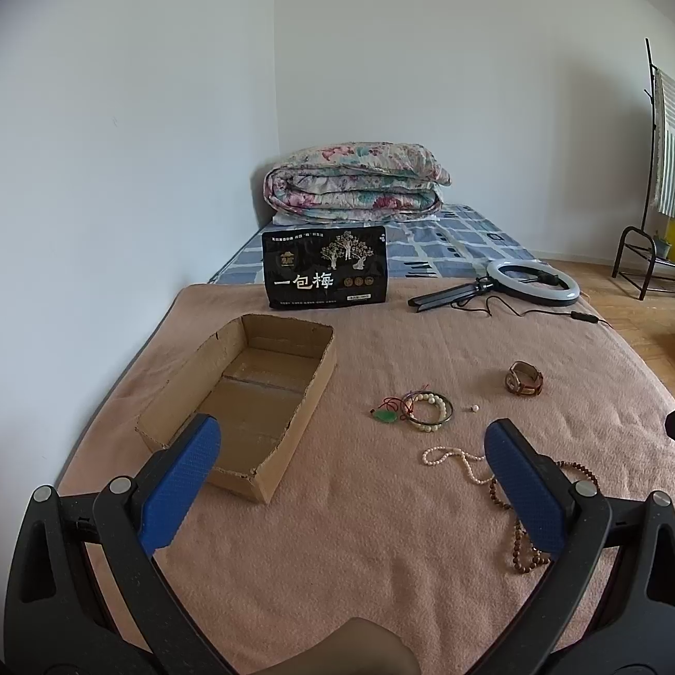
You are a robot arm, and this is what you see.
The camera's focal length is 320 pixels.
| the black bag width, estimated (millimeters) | 154 |
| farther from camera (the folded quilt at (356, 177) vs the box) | folded quilt |
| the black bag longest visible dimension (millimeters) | 235 |
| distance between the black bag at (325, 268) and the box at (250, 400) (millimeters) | 295 |
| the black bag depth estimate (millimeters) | 594 |
